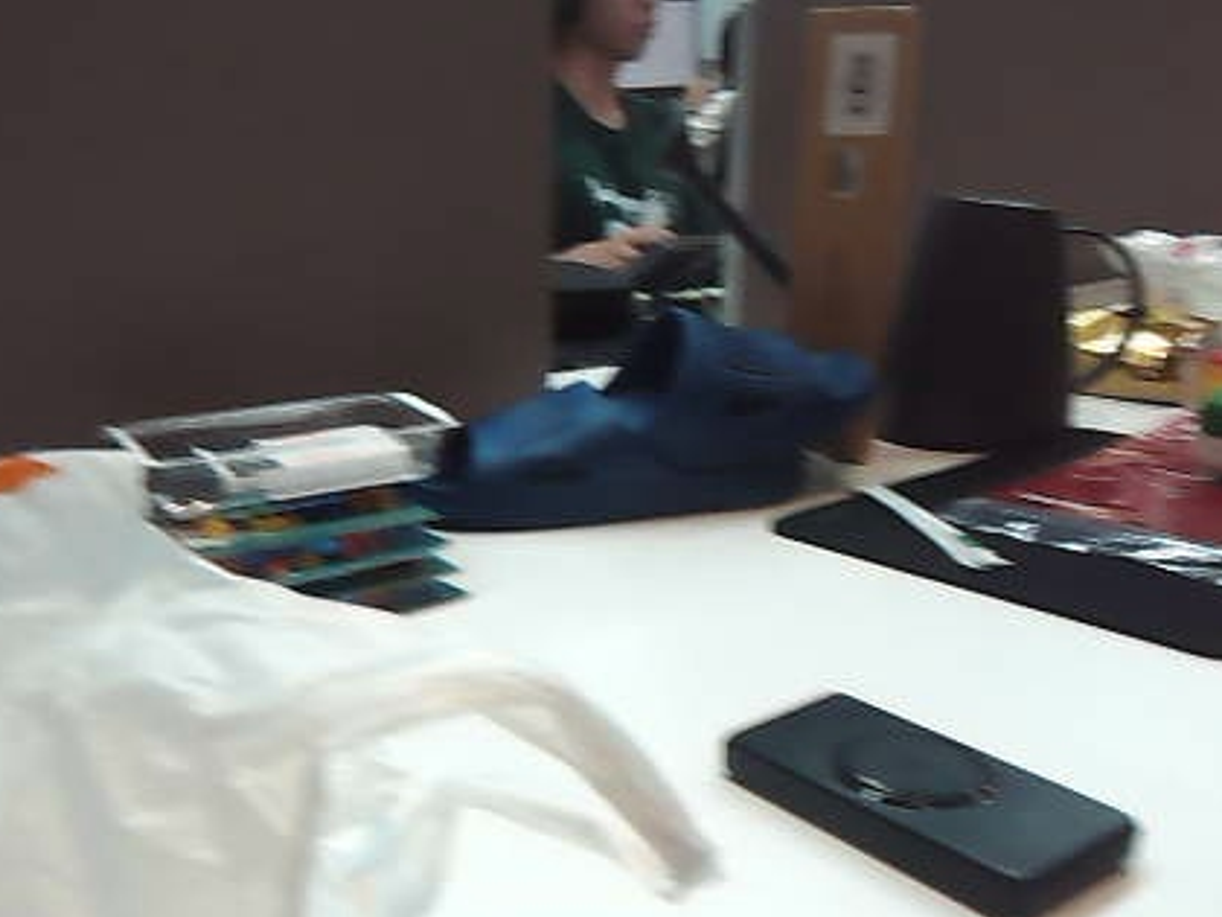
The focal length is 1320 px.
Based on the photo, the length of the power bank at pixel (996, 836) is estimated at 13.7 cm.
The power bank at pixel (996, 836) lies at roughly 44.1 cm from the camera.
